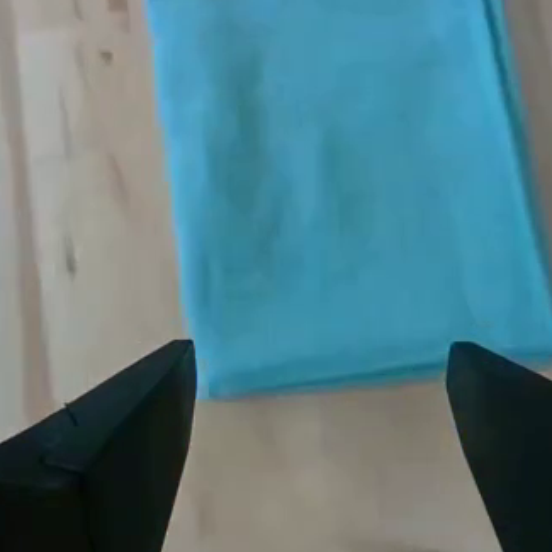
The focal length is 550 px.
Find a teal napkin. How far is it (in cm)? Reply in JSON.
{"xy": [362, 255], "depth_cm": 19.1}
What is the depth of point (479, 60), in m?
0.191
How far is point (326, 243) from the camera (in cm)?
19.3
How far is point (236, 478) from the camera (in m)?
0.194
